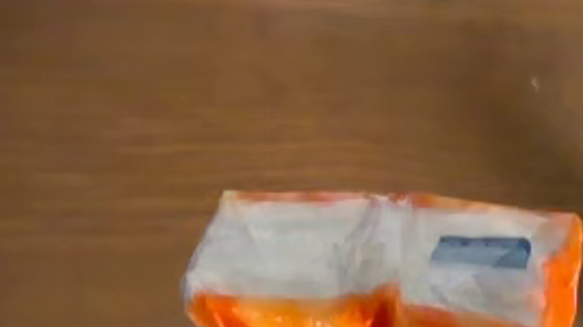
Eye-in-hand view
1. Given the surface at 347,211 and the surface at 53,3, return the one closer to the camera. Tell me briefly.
The surface at 347,211 is closer.
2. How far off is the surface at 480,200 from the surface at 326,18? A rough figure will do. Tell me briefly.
The distance is about 11 centimetres.
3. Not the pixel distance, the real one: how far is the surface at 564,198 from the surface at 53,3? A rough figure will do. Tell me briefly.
Looks like 24 centimetres.
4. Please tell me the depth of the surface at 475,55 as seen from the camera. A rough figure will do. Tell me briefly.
I'd say 33 centimetres.
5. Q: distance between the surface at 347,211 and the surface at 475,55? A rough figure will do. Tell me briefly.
Around 26 centimetres.
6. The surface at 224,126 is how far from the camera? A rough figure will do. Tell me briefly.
Roughly 32 centimetres from the viewpoint.
